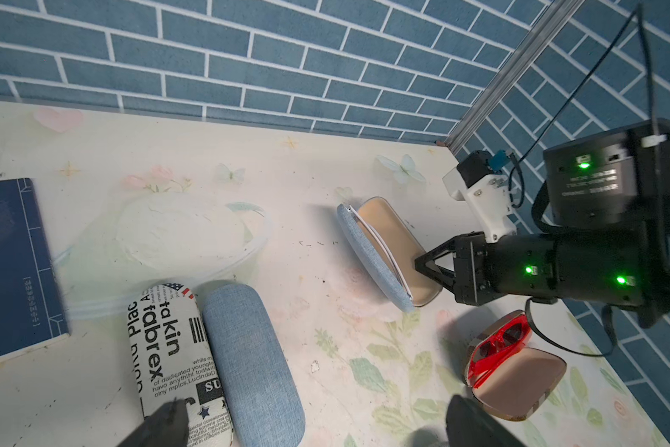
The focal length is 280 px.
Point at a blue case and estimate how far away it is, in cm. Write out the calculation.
Pixel: (262, 396)
Edges: (221, 382), (286, 363)
Size in the image = √((286 - 221)² + (382 - 363)²) = 68 px
True size ≈ 5.9 cm
Depth = focal length · true size / size in the image = 280 · 5.9 / 68 = 24.3 cm
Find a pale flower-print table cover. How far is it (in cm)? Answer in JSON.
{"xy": [32, 417], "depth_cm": 22.2}
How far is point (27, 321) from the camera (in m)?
0.248
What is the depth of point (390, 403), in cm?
32.7
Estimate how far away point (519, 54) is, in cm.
61.8
